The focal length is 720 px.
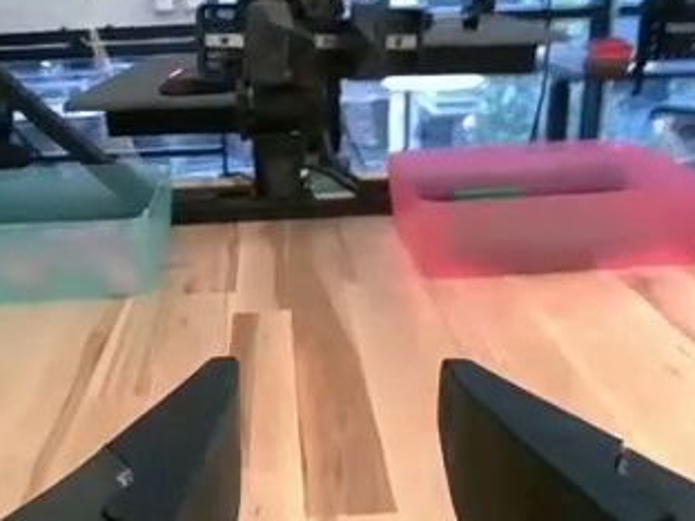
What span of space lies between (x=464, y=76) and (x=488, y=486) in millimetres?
1114

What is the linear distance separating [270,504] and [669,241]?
42.4 cm

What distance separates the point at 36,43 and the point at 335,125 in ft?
9.02

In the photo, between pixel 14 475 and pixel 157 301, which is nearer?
pixel 14 475

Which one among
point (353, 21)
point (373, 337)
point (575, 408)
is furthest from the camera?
point (353, 21)

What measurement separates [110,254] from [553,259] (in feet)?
1.17

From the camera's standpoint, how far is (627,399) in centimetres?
43.9

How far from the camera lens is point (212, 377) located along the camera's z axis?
3.76 inches

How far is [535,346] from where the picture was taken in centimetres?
49.7

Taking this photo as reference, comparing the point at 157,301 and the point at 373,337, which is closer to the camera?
the point at 373,337

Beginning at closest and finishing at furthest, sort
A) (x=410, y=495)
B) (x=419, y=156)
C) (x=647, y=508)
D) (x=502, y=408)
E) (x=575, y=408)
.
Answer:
1. (x=647, y=508)
2. (x=502, y=408)
3. (x=410, y=495)
4. (x=575, y=408)
5. (x=419, y=156)

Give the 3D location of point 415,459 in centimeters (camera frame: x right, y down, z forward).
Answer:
(3.5, 10.4, 38.1)

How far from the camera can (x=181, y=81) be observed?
1.13 meters

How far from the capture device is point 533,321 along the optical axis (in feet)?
1.75

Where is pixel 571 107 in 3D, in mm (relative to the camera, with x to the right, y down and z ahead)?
(842, -579, 2823)

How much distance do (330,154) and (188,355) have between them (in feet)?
1.21

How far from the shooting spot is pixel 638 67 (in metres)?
2.37

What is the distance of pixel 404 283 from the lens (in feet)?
1.96

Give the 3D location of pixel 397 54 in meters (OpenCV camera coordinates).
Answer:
(0.040, -0.168, 0.596)

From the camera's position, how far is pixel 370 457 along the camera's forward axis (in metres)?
0.38

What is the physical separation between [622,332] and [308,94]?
1.183 ft

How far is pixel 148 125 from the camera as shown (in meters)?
1.12

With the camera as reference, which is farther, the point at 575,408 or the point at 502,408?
the point at 575,408
